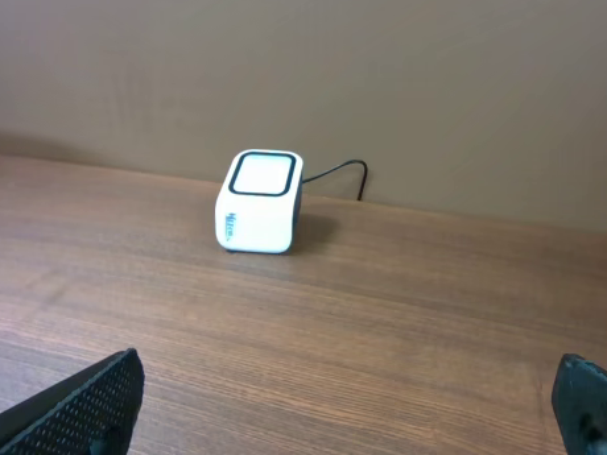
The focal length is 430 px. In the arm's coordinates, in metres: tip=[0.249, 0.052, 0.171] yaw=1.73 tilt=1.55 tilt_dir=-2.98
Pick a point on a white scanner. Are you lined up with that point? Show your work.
White scanner: pixel (256, 209)
Spot straight below the gripper: below the image
Gap right in the image ≈ -0.101 m
Gap up in the image ≈ 0.367 m
Image right, in the arm's axes = (cos(yaw), sin(yaw)) = (cos(1.73), sin(1.73)) = (-0.159, 0.987)
Image up, in the arm's axes = (-sin(yaw), cos(yaw)) = (-0.987, -0.159)
Move = gap right × image right + gap up × image up = -0.101 × (-0.159, 0.987) + 0.367 × (-0.987, -0.159) = (-0.346, -0.158) m
New position = tip + move = (0.249, 0.052) + (-0.346, -0.158) = (-0.097, -0.106) m
Length of the move = √((-0.346)² + (-0.158)²) = 0.380 m
Lined up (within 0.02 m)? 0.380 ≥ 0.02, so no
